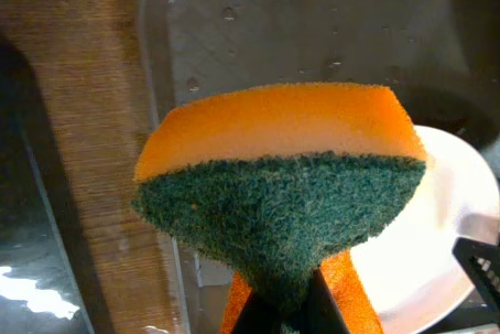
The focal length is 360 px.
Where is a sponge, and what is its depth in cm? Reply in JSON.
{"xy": [282, 164], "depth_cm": 6.5}
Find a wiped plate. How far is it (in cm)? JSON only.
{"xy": [416, 282], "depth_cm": 29.6}
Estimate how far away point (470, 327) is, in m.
0.316
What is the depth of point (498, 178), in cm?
27.6
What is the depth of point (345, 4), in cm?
20.8
